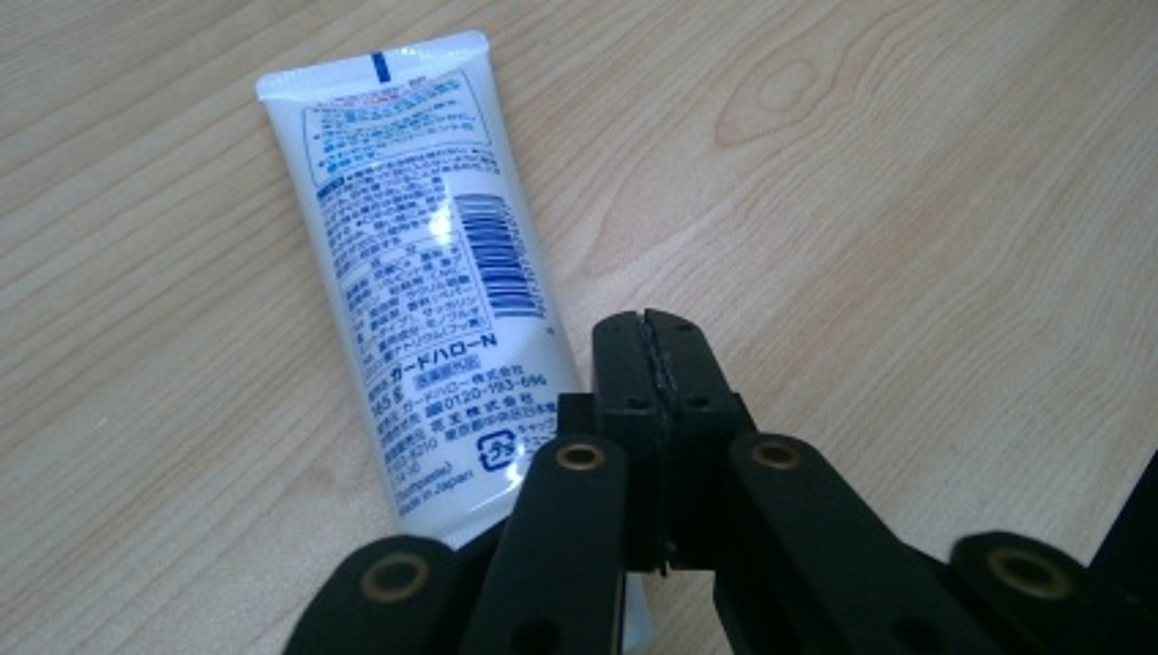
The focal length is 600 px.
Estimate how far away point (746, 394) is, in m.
0.14
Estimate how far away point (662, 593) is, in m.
0.12
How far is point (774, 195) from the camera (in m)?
0.16
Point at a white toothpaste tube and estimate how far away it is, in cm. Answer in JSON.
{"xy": [389, 115], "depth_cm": 14.4}
